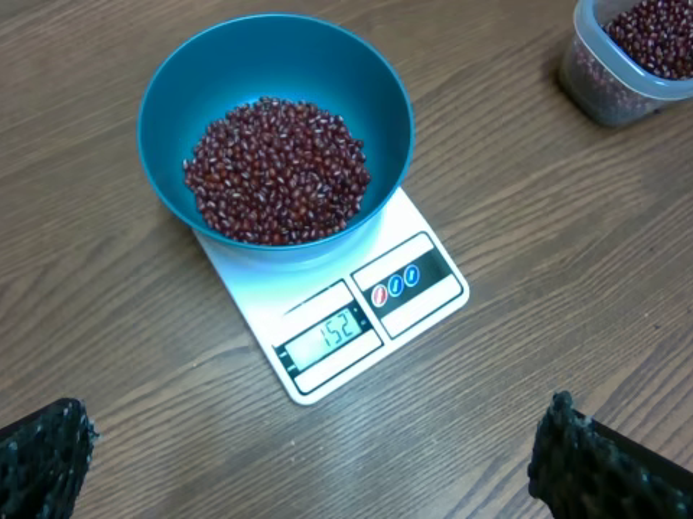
**Question:** How far away is the round blue bowl at (176, 87) from the hand's fingertips?
**Answer:** 27.4 centimeters.

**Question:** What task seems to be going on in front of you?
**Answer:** Weighing dark red beans

**Question:** What forward distance along the approach axis separates the fingertips from the flat white scale at (352, 325)?
**Answer:** 20.7 centimeters.

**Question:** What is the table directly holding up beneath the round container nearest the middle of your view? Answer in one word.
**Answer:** Scale

**Question:** What is the lateral distance, with direction, from the gripper tips to the flat white scale at (352, 325)?
**Answer:** Right: 2.3 centimeters.

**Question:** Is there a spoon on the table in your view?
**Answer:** No, there is no spoon on the table.

